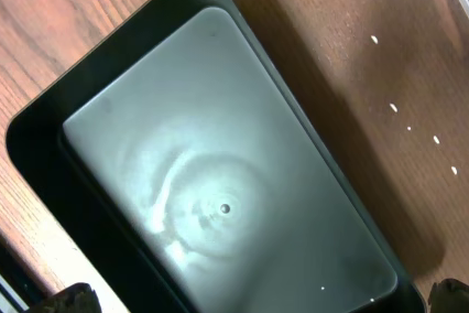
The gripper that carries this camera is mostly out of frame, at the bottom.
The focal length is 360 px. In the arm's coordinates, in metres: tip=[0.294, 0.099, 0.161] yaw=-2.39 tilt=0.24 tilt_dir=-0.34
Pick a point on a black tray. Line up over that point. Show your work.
Black tray: pixel (172, 158)
Spot straight below the gripper: (287, 164)
Error right in the picture: about -0.086 m
Error up in the picture: about 0.001 m
Picture right, in the arm's axes = (cos(yaw), sin(yaw)) = (cos(-2.39), sin(-2.39)) = (-0.731, -0.683)
Picture up, in the arm's axes = (-sin(yaw), cos(yaw)) = (0.683, -0.731)
Move = error right * picture right + error up * picture up = -0.086 * (-0.731, -0.683) + 0.001 * (0.683, -0.731) = (0.064, 0.058) m
Goal = tip + move = (0.294, 0.099) + (0.064, 0.058) = (0.358, 0.157) m
Distance to move = sqrt(0.064^2 + 0.058^2) = 0.086 m
Lined up before moving (within 0.02 m)? 0.086 >= 0.02, so no
